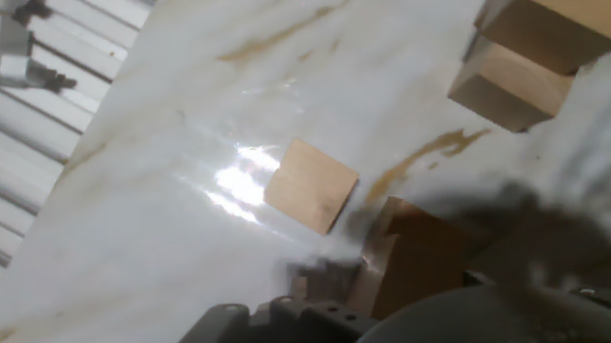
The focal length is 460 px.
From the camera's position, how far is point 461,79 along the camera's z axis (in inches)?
13.15

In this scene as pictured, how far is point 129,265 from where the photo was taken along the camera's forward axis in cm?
34.8

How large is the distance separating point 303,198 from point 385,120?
0.327 feet

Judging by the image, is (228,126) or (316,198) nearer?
(316,198)

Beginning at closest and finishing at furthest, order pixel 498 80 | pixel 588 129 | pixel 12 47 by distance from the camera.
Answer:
1. pixel 498 80
2. pixel 12 47
3. pixel 588 129

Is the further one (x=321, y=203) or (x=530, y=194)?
(x=530, y=194)

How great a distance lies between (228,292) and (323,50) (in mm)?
199

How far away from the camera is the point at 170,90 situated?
356 millimetres

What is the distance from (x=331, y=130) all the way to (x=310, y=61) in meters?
0.06

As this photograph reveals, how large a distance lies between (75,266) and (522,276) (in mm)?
338

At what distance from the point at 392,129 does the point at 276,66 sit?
4.01 inches

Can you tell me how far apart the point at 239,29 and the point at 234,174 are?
4.43 inches

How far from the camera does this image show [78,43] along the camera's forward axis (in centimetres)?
35.9

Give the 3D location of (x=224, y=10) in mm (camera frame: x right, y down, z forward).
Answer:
(-63, -125, 360)

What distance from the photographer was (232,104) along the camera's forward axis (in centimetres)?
35.6

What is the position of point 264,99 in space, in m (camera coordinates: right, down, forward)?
(-0.032, -0.056, 0.356)

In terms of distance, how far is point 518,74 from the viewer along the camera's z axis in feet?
0.97

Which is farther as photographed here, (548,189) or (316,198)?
(548,189)

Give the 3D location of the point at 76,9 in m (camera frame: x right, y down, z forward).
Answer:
(-0.178, -0.125, 0.360)

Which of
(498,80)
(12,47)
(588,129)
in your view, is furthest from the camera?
(588,129)

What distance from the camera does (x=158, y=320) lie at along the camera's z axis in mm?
346

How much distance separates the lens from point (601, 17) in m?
0.24

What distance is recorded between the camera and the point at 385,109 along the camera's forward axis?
1.171 ft
